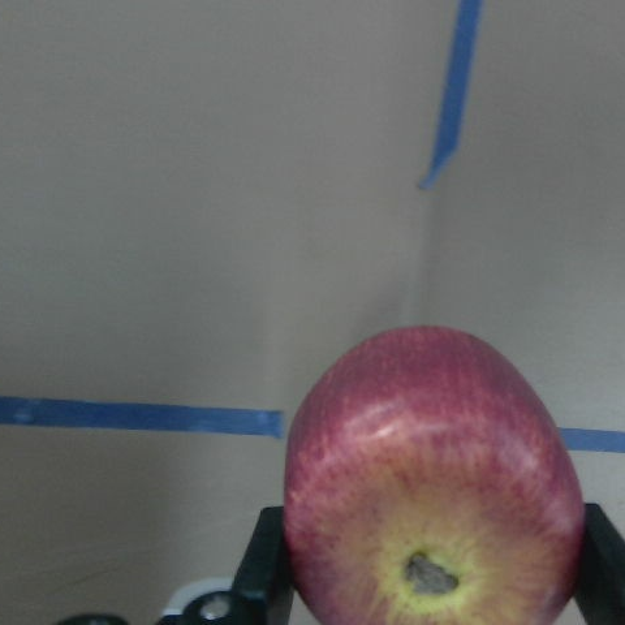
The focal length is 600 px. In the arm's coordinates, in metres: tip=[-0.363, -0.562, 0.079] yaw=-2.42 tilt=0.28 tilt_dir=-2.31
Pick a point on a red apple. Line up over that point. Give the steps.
Red apple: pixel (434, 500)
Going straight down, the gripper lands at: (427, 531)
Offset right in the picture: about -0.008 m
Offset up in the picture: about 0.019 m
Picture right, in the arm's axes = (cos(yaw), sin(yaw)) = (cos(-2.42), sin(-2.42)) = (-0.751, -0.661)
Picture up, in the arm's axes = (-sin(yaw), cos(yaw)) = (0.661, -0.751)
Move = offset right * picture right + offset up * picture up = -0.008 * (-0.751, -0.661) + 0.019 * (0.661, -0.751) = (0.019, -0.009) m
Target = tip + move = (-0.363, -0.562) + (0.019, -0.009) = (-0.344, -0.571) m
Length of the move = sqrt(0.019^2 + (-0.009)^2) = 0.021 m
Lined up already (within 0.02 m)? 0.021 >= 0.02, so no
